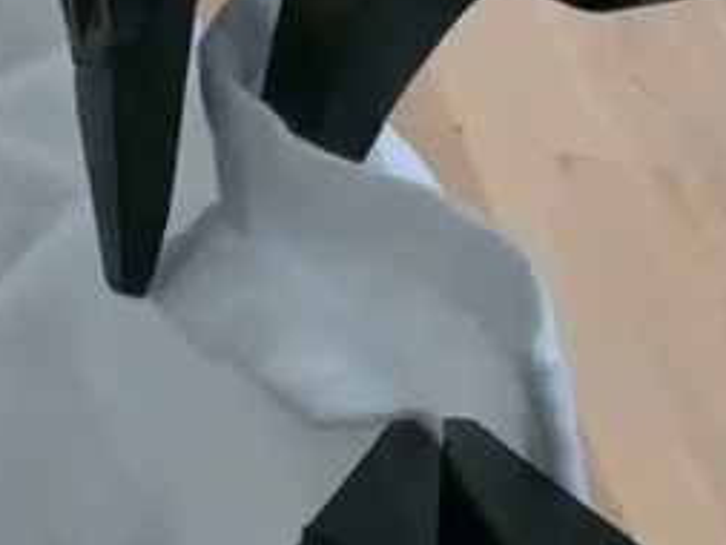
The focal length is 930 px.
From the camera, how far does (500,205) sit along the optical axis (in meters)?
0.345

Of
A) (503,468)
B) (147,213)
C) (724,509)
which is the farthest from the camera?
(724,509)

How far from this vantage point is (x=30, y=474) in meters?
0.202

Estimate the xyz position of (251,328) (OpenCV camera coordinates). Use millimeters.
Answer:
(-19, 9, 155)

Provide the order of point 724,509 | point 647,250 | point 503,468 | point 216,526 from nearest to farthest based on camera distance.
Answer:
point 503,468 → point 216,526 → point 724,509 → point 647,250

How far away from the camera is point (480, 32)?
40.5cm

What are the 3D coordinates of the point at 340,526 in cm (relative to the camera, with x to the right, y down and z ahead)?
(-0.2, 2.1, 7.5)

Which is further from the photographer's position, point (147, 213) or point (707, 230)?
point (707, 230)

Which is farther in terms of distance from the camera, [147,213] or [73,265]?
[73,265]

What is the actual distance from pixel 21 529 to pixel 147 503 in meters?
0.027

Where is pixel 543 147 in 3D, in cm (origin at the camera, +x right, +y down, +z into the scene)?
(7.3, -5.1, 38.0)

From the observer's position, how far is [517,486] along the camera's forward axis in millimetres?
84

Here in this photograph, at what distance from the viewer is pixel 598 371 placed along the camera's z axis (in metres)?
0.319

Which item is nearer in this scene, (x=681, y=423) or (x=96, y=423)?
(x=96, y=423)

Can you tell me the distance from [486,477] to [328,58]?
8.5cm

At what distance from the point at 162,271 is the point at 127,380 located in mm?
60

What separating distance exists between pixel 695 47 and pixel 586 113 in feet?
0.432

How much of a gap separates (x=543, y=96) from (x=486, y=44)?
1.31 inches

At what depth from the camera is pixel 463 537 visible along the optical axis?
84 mm

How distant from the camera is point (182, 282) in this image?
0.525 ft

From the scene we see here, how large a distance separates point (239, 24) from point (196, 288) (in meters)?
0.048

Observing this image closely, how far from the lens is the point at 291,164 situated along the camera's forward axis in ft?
0.488

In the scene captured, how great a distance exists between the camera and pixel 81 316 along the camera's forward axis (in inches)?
8.68
